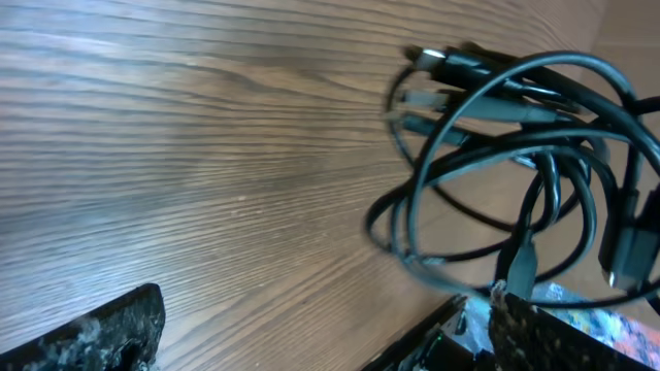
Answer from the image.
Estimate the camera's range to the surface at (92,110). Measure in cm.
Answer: 14.8 centimetres.
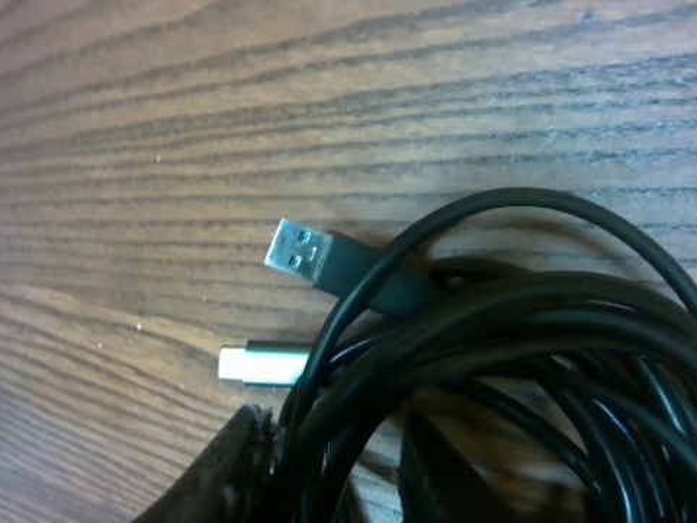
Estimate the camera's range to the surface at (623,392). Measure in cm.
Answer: 9.4 centimetres.
